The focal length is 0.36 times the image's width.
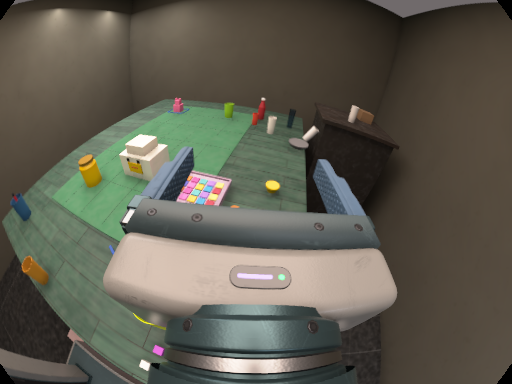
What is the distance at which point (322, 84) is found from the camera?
1.81m

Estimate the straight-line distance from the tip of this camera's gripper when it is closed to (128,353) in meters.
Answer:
0.58

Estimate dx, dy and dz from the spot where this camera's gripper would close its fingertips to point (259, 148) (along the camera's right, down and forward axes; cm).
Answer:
(2.3, -25.0, 99.9)

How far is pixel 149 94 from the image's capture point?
2.24 m

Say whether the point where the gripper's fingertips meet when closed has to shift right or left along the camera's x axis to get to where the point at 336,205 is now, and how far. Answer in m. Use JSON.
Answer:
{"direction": "right", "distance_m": 0.055}

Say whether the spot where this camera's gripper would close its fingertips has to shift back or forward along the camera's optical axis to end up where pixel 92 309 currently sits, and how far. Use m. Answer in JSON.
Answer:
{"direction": "forward", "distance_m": 0.164}

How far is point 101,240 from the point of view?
1.681 ft

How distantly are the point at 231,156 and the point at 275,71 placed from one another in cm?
147.3

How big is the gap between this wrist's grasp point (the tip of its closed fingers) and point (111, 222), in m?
0.72

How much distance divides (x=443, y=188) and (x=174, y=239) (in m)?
1.44

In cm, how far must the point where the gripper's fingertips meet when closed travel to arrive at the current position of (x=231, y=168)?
80.7

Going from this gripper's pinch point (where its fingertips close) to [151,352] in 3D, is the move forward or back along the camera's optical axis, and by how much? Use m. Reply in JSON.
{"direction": "forward", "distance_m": 0.139}

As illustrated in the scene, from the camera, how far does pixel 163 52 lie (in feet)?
5.91

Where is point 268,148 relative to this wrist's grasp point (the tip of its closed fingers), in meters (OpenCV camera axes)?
(0.081, -0.255, 1.016)

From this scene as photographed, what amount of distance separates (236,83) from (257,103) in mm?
369

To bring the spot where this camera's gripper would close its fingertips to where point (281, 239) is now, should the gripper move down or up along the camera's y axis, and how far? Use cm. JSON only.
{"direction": "down", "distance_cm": 4.5}

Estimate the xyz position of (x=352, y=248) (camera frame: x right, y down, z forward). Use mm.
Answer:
(40, 24, 68)

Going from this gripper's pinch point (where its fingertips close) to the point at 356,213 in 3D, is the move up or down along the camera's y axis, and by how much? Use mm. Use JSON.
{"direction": "down", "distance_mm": 40}

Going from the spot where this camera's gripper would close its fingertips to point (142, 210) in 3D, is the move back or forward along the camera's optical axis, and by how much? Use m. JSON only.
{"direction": "back", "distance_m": 0.092}

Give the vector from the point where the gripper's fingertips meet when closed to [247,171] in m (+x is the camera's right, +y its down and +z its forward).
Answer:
(-0.043, -0.079, 0.789)
